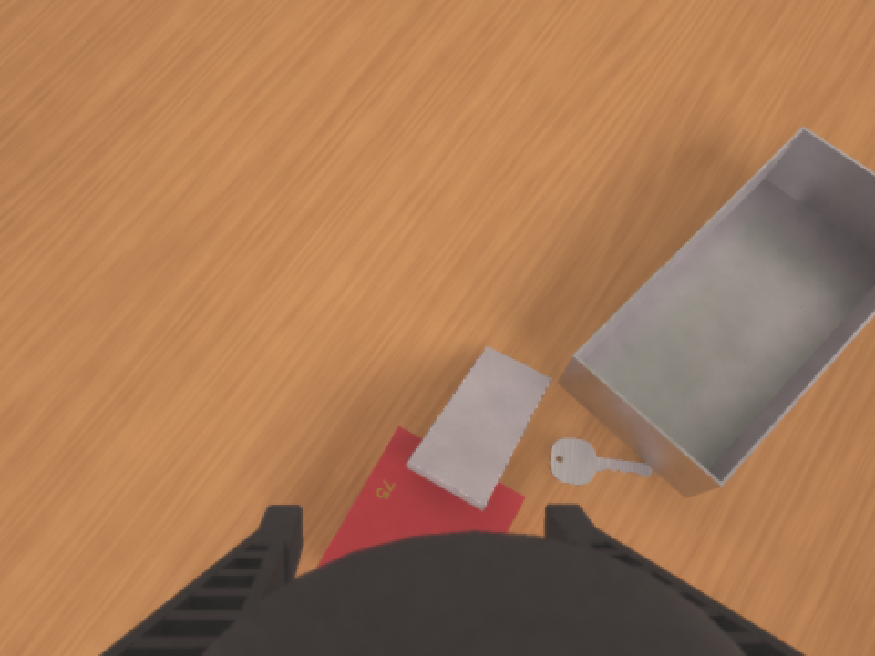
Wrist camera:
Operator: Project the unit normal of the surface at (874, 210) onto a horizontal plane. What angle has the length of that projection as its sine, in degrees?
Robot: 90
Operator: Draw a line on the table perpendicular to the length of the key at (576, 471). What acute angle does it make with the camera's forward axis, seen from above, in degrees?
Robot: 7
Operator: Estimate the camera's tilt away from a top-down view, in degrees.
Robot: 20
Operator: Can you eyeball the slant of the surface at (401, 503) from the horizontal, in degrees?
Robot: 0
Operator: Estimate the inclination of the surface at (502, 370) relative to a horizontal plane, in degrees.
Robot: 32
